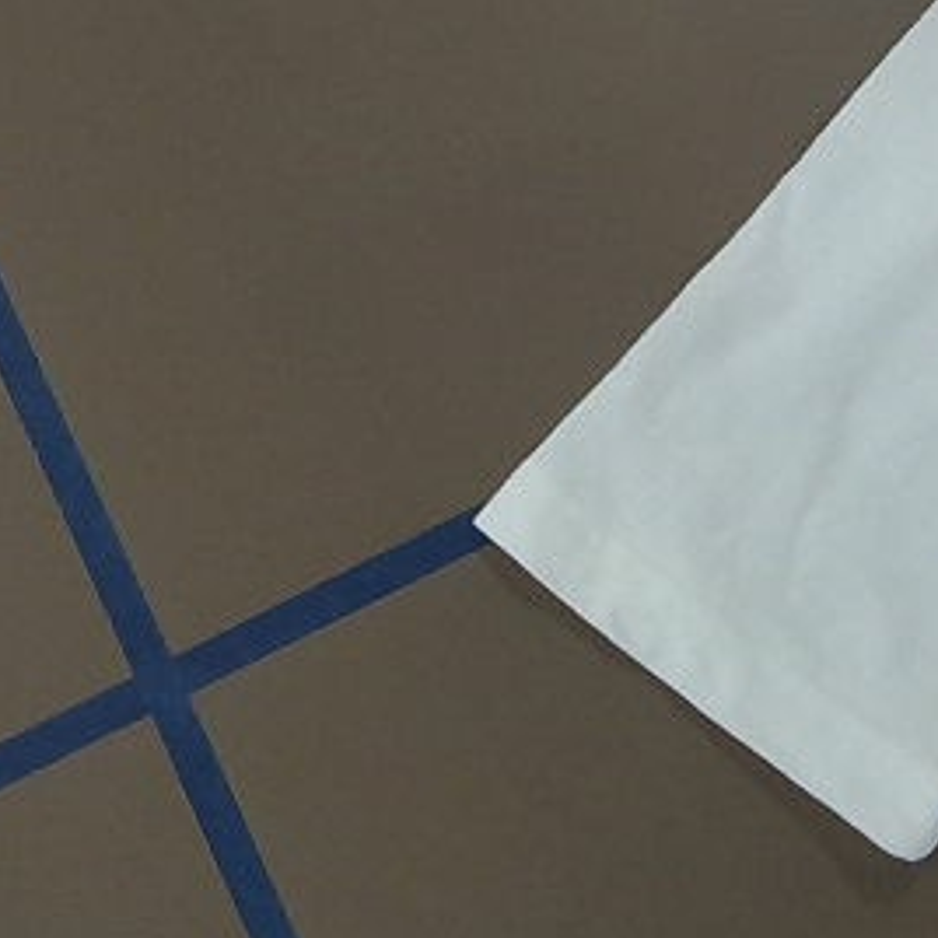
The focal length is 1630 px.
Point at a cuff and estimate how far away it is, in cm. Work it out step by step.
Location: (712, 659)
Edge pixels: (691, 700), (746, 628)
Span in pixels = √((746 - 691)² + (700 - 628)²) = 91 px
True span ≈ 2.2 cm
Distance from the camera = focal length × true span / span in pixels = 1630 × 2.2 / 91 = 39.4 cm
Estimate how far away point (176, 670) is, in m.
0.39
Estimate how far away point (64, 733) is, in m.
0.39
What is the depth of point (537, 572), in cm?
39.6
